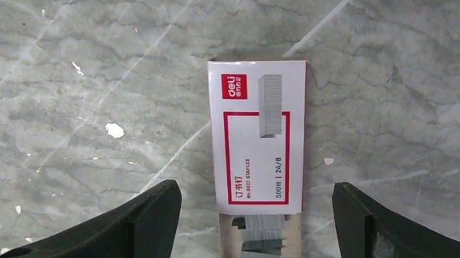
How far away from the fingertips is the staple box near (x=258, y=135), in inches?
The staple box near (x=258, y=135) is 0.9 in away.

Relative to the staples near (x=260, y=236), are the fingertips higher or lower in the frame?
In the frame, the fingertips appear higher than the staples near (x=260, y=236).

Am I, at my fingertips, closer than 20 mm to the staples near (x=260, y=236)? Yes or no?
No

